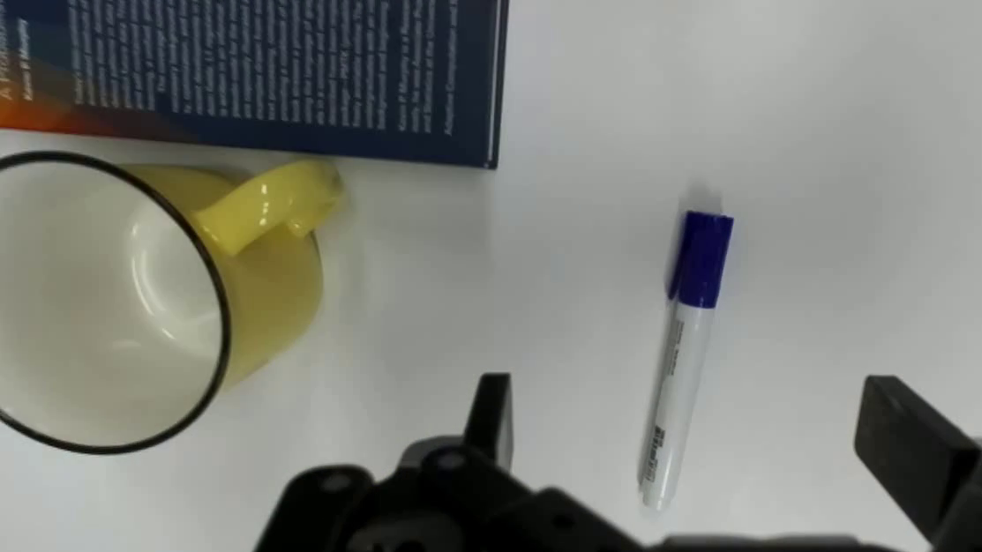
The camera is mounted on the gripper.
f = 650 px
Depth of the mug seen at x=274, y=290 from the viewer (cm)?
Answer: about 23.1 centimetres
Longest visible extent of the marker seen at x=684, y=370 (cm)?
Answer: about 13.8 centimetres
What's the marker seen at x=684, y=370's width (cm)?
Answer: about 1.8 centimetres
